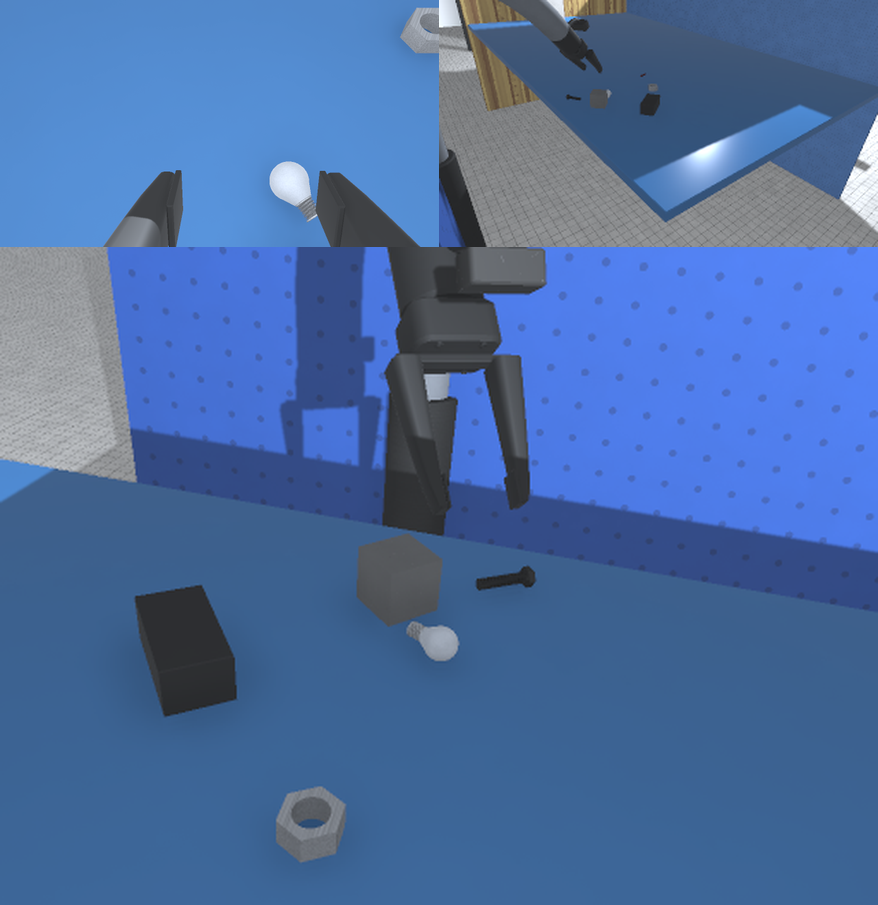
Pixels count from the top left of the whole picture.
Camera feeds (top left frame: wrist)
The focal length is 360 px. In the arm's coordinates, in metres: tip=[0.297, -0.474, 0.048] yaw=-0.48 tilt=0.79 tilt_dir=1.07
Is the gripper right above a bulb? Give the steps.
Bulb: pixel (293, 187)
Where the gripper would land, going straight down: (236, 232)
Error right in the image ~ 0.034 m
Error up in the image ~ 0.023 m
Image right, in the arm's axes = (cos(yaw), sin(yaw)) = (cos(-0.48), sin(-0.48)) = (0.887, -0.462)
Image up, in the arm's axes = (-sin(yaw), cos(yaw)) = (0.462, 0.887)
Move = error right * image right + error up * image up = 0.034 * (0.887, -0.462) + 0.023 * (0.462, 0.887) = (0.041, 0.005) m
New position = tip + move = (0.297, -0.474) + (0.041, 0.005) = (0.338, -0.469) m
Length of the move = sqrt(0.041**2 + 0.005**2) = 0.041 m
Lined up (within 0.02 m)? 0.041 >= 0.02, so no
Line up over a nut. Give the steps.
Nut: pixel (420, 36)
Where the gripper would land, going straight down: (236, 232)
Error right in the image ~ 0.143 m
Error up in the image ~ 0.145 m
Image right, in the arm's axes = (cos(yaw), sin(yaw)) = (cos(-0.48), sin(-0.48)) = (0.887, -0.462)
Image up, in the arm's axes = (-sin(yaw), cos(yaw)) = (0.462, 0.887)
Move = error right * image right + error up * image up = 0.143 * (0.887, -0.462) + 0.145 * (0.462, 0.887) = (0.194, 0.063) m
New position = tip + move = (0.297, -0.474) + (0.194, 0.063) = (0.491, -0.411) m
Length of the move = sqrt(0.194**2 + 0.063**2) = 0.204 m
Lined up before moving (within 0.02 m)? 0.204 >= 0.02, so no
